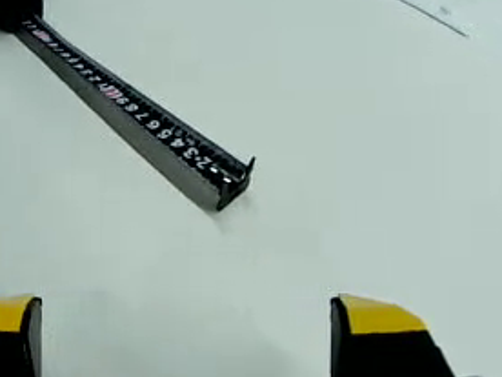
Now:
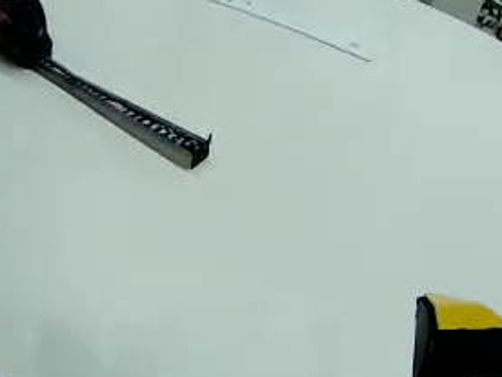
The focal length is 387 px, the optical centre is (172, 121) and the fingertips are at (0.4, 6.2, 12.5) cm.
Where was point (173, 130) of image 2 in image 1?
[195, 141]
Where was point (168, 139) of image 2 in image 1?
[184, 158]
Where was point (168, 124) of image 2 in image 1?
[187, 131]
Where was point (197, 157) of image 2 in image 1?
[228, 193]
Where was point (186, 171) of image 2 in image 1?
[211, 214]
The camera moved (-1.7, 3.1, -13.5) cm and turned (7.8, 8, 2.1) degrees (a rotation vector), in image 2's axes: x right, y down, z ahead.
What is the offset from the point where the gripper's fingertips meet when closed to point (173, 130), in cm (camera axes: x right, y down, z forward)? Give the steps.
Match in image 1: (195, 141)
Lens distortion: small
Corrected for the turn = (195, 141) rotated by (-7.8, -8, -2.1) degrees = (142, 195)
Shift in y = 195 - 130 = 65 px
Pixels from centre = 195 - 121 = 74 px
Depth = (focal length * move down - pixels from centre * move ahead) / shift = (387 * 3.1 - 74 * (-13.5)) / 65 = (1199.7 - (-999)) / 65 = 2198.7 / 65 = 33.8 cm
Right of the camera = (x - centre x) * depth / focal length = (173 - 172) * 33.8 / 387 = 0.1 cm
Down from the camera = (y - centre y) * depth / focal length = (130 - 121) * 33.8 / 387 = 0.8 cm
From the fingertips = (right, down, depth) - fingertips = (0.1, 0.8, 33.8) - (0.4, 6.2, 12.5) = (-0.3, -5.4, 21.3) cm
Would the fingertips close on that exact spot? no
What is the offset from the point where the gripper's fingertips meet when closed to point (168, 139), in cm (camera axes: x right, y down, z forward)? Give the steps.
Match in image 1: (184, 158)
Lens distortion: small
Corrected for the turn = (184, 158) rotated by (-7.8, -8, -2.1) degrees = (132, 213)
Shift in y = 213 - 139 = 74 px
Pixels from centre = 213 - 121 = 92 px
Depth = (focal length * move down - pixels from centre * move ahead) / shift = (387 * 3.1 - 92 * (-13.5)) / 74 = (1199.7 - (-1242)) / 74 = 2441.7 / 74 = 33.0 cm
Right of the camera = (x - centre x) * depth / focal length = (168 - 172) * 33.0 / 387 = -0.3 cm
Down from the camera = (y - centre y) * depth / focal length = (139 - 121) * 33.0 / 387 = 1.5 cm
From the fingertips = (right, down, depth) - fingertips = (-0.3, 1.5, 33.0) - (0.4, 6.2, 12.5) = (-0.7, -4.7, 20.5) cm
Would the fingertips close on that exact spot? no
